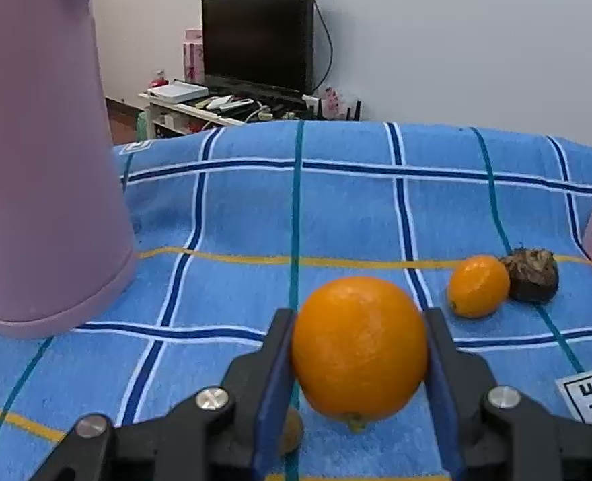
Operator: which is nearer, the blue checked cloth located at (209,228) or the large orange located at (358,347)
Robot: the large orange
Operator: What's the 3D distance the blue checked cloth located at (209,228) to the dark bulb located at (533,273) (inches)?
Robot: 9.1 in
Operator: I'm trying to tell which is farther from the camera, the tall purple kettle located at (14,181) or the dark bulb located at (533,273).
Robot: the dark bulb
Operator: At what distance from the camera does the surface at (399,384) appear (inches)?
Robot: 3.6 in
